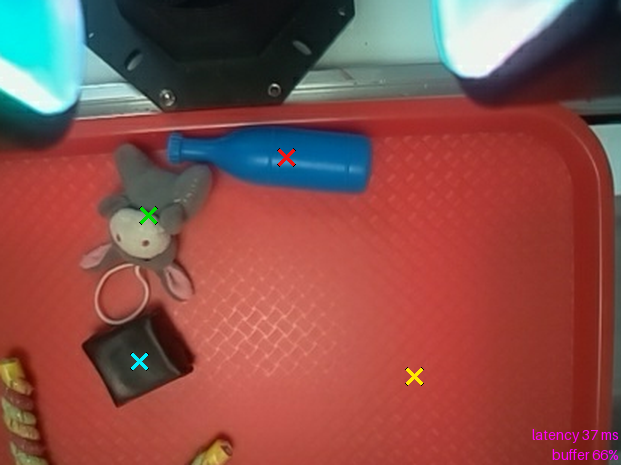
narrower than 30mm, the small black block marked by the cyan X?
No
